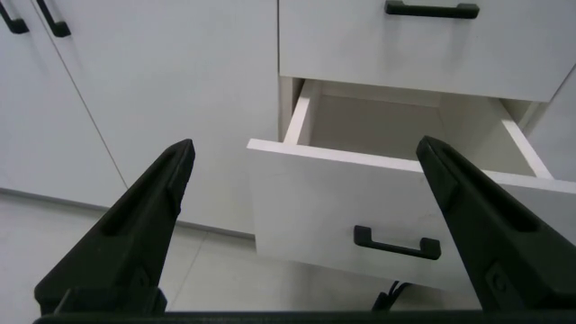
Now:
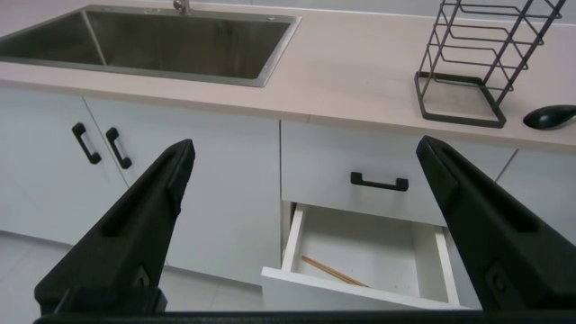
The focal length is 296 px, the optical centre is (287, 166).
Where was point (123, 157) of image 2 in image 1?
[57, 21]
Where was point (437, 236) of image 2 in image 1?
[505, 122]
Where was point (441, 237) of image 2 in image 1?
[511, 123]
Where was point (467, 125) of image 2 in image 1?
out of view
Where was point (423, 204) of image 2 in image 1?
[492, 57]
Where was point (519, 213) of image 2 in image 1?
on the gripper
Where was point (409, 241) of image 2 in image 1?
hidden
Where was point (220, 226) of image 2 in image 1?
[198, 136]
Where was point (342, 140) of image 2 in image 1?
out of view
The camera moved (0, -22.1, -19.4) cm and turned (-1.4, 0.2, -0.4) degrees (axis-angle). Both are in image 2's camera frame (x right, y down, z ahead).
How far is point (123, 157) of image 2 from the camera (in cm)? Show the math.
In image 1: (57, 21)
Lens distortion: small
Without the rotation = (57, 21) rotated by (1.4, -0.2, 0.4) degrees = (54, 10)
Parallax in y = 10 - 157 = -147 px
Pixels from centre = 10 - 166 = -156 px
Depth = (focal length * move down - pixels from centre * move ahead) / parallax = (296 * (-22.1) - (-156) * (-19.4)) / (-147) = (-6541.6 - 3026.4) / (-147) = -9568 / (-147) = 65.1 cm
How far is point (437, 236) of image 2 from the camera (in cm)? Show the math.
In image 1: (505, 122)
Lens distortion: small
Without the rotation = (505, 122) rotated by (1.4, -0.2, 0.4) degrees = (505, 116)
Parallax in y = 116 - 236 = -120 px
Pixels from centre = 116 - 166 = -50 px
Depth = (focal length * move down - pixels from centre * move ahead) / parallax = (296 * (-22.1) - (-50) * (-19.4)) / (-120) = (-6541.6 - 970) / (-120) = -7511.6 / (-120) = 62.6 cm
